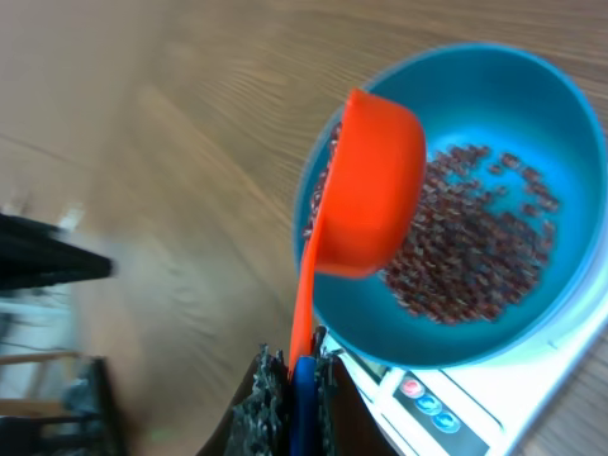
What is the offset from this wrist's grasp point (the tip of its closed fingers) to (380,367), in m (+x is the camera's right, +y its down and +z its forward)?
(0.052, 0.064, 0.192)

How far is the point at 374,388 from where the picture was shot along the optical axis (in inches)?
11.34

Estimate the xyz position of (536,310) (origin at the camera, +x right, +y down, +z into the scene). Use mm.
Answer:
(117, 42, 204)

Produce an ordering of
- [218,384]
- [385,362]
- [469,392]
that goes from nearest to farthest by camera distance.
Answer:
[385,362] → [469,392] → [218,384]

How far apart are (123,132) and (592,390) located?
33.72 inches

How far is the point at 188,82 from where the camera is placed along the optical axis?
2.248 feet

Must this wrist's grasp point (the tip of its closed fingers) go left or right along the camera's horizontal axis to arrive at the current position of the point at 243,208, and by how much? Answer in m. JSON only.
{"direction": "left", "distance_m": 0.071}

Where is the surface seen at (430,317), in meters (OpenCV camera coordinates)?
(0.075, 0.053, 0.243)

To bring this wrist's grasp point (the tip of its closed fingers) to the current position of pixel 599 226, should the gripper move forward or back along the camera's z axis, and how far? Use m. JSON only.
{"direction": "forward", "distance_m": 0.051}

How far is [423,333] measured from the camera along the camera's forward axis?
234 millimetres

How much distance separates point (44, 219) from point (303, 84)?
0.712 metres

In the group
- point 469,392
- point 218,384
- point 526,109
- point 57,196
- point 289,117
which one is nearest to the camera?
point 526,109

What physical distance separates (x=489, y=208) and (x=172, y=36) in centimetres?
76.0

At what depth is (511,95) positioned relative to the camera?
0.702 ft

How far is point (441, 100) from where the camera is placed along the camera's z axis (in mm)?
248

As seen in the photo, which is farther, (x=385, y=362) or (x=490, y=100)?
(x=490, y=100)

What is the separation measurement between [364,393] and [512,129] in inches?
7.89

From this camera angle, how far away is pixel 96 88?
31.97 inches

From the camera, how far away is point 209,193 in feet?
1.779

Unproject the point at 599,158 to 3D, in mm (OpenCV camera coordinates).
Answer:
(111, -26, 151)

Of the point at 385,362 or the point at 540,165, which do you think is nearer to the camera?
the point at 385,362

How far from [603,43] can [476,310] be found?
194 mm

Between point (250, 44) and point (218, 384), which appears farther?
point (250, 44)

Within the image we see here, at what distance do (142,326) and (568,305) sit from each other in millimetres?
521

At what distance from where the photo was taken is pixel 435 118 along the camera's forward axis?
0.854 feet

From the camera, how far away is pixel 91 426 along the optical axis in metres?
0.510

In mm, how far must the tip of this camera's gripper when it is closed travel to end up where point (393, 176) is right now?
69
